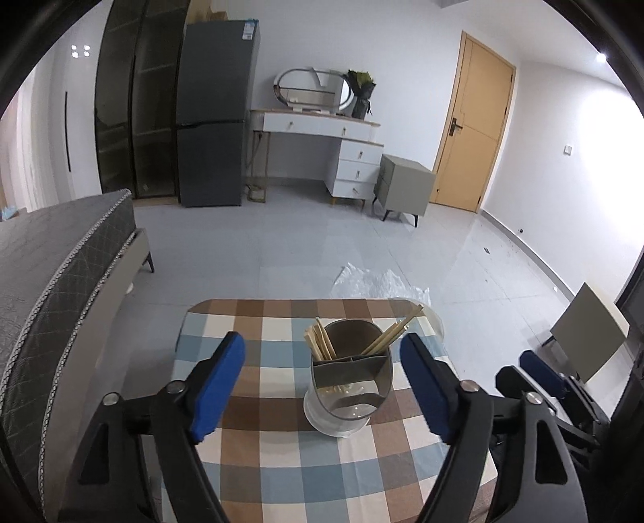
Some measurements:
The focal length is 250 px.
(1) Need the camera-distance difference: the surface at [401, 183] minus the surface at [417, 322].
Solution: 1.11 m
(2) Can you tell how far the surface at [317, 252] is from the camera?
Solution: 1.42 m
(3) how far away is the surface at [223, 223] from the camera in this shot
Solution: 1.54 m
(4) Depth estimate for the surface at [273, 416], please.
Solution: 0.36 m
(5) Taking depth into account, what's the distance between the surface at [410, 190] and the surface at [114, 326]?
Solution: 2.02 m
